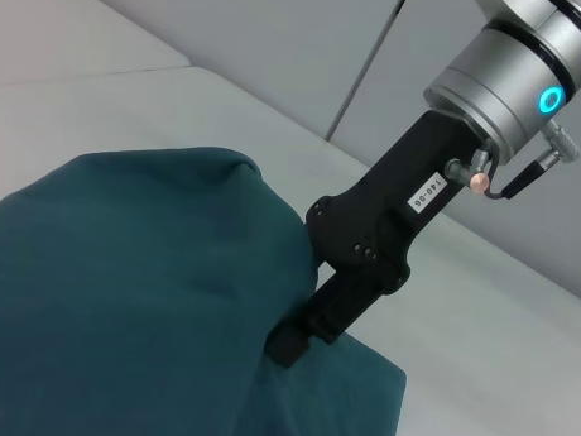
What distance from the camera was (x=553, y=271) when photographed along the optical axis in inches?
32.57

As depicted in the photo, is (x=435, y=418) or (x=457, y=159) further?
(x=435, y=418)

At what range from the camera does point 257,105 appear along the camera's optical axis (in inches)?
34.44

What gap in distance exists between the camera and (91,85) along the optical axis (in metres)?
0.694

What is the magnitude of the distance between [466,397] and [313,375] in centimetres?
13.1

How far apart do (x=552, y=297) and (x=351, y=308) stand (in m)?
0.432

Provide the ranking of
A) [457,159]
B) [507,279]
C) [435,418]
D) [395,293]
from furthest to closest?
[507,279]
[395,293]
[435,418]
[457,159]

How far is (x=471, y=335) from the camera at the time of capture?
612mm

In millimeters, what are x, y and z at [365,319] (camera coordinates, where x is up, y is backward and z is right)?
(-73, -553, 54)

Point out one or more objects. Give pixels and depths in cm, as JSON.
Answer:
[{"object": "shirt", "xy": [97, 319], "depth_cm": 38.8}]

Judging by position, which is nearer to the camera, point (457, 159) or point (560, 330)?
point (457, 159)

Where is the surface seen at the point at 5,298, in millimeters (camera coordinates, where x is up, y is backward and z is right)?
(-39, -369, -136)

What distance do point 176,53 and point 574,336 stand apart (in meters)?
0.530

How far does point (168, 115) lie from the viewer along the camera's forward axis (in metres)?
0.719

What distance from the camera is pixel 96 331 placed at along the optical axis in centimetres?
38.1

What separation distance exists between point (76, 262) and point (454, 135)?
0.211 m

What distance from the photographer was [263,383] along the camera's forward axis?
16.01 inches

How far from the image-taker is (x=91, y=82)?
0.700 meters
